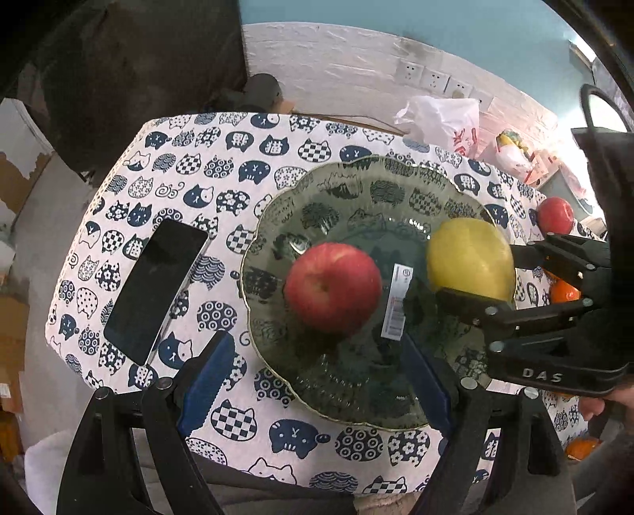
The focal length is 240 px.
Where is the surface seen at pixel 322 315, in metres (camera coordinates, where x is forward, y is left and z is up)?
(0.170, -0.005, -0.034)

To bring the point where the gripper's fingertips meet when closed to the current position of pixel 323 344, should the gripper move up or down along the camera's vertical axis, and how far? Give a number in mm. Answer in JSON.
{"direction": "down", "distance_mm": 33}

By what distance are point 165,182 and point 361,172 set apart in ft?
0.84

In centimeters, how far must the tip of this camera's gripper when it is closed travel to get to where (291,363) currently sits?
7.0

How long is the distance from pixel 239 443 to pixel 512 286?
0.24m

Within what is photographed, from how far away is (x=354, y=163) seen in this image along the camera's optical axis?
0.24 metres

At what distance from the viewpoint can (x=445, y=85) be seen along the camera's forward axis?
0.53 metres

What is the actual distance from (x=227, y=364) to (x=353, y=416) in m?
0.11

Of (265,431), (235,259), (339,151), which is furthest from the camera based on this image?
(339,151)

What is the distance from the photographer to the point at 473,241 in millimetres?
142

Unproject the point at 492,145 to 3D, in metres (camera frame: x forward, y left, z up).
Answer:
(0.531, -0.546, 0.377)

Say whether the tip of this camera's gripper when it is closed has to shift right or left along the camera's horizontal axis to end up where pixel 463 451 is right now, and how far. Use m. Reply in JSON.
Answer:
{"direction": "right", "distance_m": 0.039}

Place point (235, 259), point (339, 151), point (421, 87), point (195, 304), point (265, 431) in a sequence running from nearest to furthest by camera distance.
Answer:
point (265, 431) → point (195, 304) → point (235, 259) → point (339, 151) → point (421, 87)

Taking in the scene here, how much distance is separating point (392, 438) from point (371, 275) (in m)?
0.15

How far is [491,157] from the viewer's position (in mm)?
551

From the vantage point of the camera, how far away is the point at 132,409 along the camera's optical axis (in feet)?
0.18

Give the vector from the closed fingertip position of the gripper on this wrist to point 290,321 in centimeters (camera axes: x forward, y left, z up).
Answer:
(7.5, 2.1, -1.1)

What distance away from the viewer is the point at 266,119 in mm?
283

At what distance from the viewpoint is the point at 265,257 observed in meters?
0.21

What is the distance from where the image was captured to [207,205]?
0.862 feet

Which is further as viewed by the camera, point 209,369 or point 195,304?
point 195,304

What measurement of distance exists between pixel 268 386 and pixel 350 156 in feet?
0.88

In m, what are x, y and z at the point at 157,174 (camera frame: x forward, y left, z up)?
(0.271, 0.222, 0.130)

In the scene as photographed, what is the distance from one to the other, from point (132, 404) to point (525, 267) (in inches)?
9.72

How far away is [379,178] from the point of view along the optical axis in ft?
0.86

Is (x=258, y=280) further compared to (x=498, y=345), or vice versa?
(x=258, y=280)
